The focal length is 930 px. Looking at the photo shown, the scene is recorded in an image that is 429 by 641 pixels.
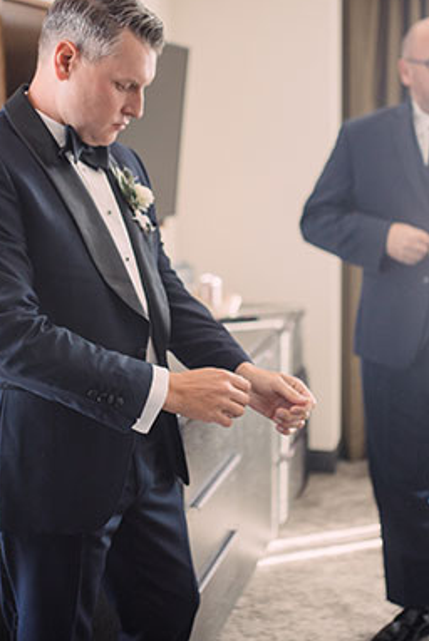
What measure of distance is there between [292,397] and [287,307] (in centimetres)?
215

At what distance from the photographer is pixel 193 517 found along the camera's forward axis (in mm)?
2533

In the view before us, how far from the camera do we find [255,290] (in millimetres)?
4290

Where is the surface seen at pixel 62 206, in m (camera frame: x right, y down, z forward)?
(-0.28, -0.21, 1.68)

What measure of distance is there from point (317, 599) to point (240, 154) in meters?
2.02

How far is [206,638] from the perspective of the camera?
8.87 ft

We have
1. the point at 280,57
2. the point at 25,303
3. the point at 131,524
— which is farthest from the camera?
the point at 280,57

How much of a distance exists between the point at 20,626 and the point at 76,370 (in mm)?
534

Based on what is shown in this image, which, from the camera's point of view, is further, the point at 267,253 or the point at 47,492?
the point at 267,253

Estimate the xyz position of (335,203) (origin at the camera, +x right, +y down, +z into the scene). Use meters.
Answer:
(0.37, -0.35, 2.79)

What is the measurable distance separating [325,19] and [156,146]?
3.58 ft

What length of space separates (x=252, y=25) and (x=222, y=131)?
19.0 inches

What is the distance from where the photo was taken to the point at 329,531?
369cm

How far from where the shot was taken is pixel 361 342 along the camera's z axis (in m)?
2.73

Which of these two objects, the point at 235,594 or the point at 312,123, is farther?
the point at 312,123

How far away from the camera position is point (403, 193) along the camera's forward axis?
2.64 metres

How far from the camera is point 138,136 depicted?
3.24 meters

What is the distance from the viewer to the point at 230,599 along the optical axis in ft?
9.76

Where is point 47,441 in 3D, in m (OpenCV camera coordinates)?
(-0.30, 0.22, 1.68)

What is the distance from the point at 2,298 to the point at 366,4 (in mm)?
3137

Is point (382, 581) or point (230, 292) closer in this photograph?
point (382, 581)

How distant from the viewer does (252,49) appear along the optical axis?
4.10 meters

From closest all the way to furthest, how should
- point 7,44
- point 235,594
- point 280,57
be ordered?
point 7,44, point 235,594, point 280,57
